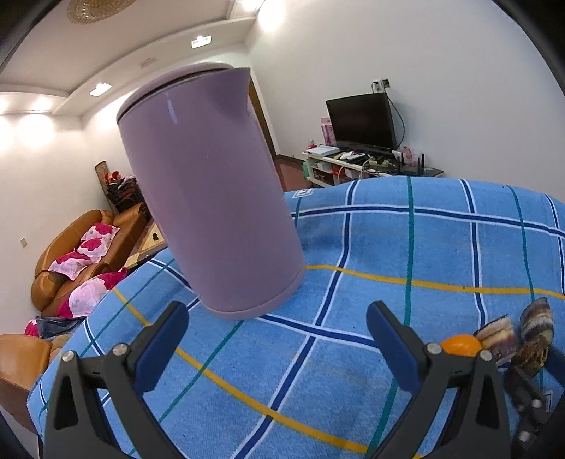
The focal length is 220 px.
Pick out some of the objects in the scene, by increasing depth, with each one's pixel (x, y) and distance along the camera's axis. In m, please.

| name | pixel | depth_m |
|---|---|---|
| purple electric kettle | [201, 161] | 0.138 |
| wooden coffee table | [152, 240] | 1.389 |
| black flat-screen television | [363, 122] | 1.450 |
| pink floral pillow | [95, 248] | 1.653 |
| pink floral pillow | [98, 230] | 1.957 |
| white tv stand | [327, 171] | 1.996 |
| pink box | [329, 138] | 2.075 |

